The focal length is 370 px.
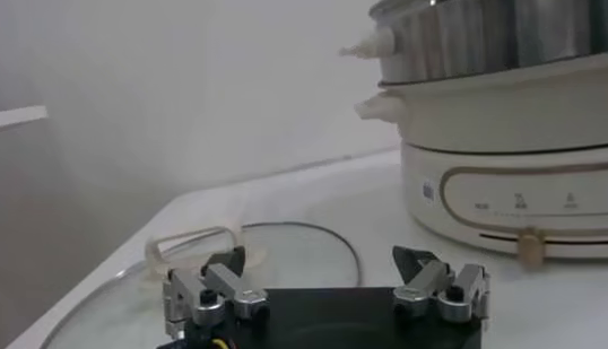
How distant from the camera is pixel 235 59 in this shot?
0.677 metres

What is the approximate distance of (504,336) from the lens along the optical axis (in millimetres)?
231

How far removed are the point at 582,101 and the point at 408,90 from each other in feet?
0.393

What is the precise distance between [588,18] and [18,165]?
0.937m

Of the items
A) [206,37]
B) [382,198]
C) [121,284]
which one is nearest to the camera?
[121,284]

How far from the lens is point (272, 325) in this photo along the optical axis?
149mm

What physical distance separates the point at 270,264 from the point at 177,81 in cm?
45.8

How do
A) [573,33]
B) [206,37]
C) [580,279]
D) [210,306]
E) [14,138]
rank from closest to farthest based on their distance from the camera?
[210,306] → [573,33] → [580,279] → [206,37] → [14,138]

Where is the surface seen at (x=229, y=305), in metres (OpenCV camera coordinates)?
(-0.033, 0.058, 0.165)

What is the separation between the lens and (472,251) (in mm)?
325

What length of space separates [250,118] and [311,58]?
0.526 feet

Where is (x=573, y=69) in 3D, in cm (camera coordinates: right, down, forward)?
(16.2, -6.3, 22.1)

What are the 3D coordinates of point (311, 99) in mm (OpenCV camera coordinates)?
(13, -140, 695)

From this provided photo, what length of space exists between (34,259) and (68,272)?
0.263 feet

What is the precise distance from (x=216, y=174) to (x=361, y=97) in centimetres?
32.3

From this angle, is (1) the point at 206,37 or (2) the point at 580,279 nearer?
(2) the point at 580,279

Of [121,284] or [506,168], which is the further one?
[121,284]

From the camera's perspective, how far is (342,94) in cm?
69.0

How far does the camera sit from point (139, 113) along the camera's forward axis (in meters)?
0.714

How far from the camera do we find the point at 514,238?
0.902 ft

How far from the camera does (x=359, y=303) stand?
162 millimetres

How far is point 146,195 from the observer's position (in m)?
0.769
